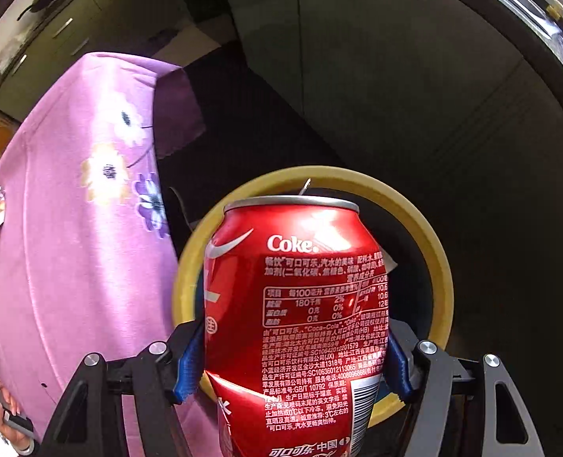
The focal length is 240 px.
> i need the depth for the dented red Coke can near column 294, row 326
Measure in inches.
2.8
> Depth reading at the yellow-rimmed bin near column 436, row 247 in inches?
6.6
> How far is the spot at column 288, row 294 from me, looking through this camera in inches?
2.8
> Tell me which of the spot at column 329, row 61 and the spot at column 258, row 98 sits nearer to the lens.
spot at column 329, row 61
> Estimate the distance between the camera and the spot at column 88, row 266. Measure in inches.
5.7
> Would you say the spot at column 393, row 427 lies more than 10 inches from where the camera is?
yes
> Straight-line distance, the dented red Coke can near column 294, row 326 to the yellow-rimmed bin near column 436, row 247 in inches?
6.1
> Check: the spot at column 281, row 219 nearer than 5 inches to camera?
yes
